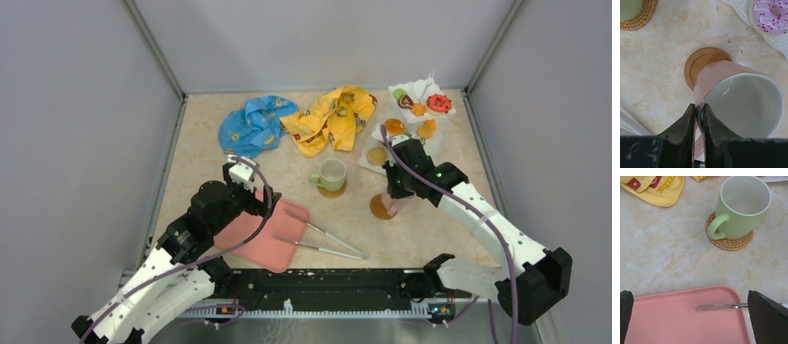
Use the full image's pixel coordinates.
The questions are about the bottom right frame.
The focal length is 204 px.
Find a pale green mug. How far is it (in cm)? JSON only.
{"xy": [741, 204], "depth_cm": 38.0}
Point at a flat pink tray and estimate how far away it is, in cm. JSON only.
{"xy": [675, 335], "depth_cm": 34.1}
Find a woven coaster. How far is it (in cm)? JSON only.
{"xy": [728, 243], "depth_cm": 40.4}
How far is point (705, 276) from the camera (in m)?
0.38
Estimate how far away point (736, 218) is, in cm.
31.3
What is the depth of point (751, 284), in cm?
38.0
